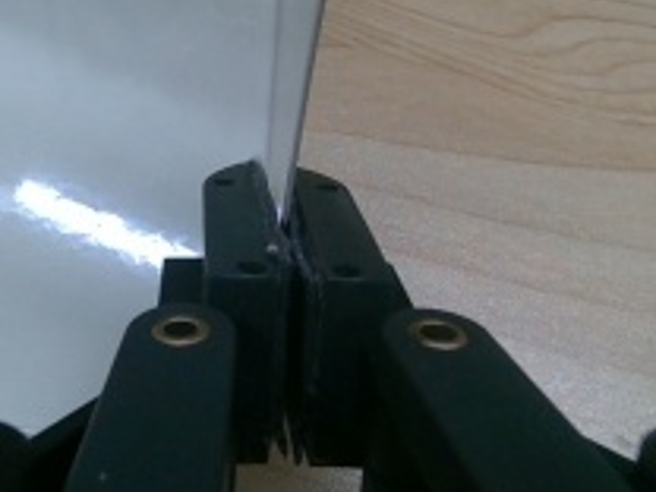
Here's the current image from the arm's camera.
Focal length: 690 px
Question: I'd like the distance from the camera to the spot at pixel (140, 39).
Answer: 13 cm

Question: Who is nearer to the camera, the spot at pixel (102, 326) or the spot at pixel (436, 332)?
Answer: The spot at pixel (436, 332)

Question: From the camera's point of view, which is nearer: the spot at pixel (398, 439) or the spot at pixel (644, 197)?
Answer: The spot at pixel (398, 439)

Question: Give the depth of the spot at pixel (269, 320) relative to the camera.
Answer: 7 cm

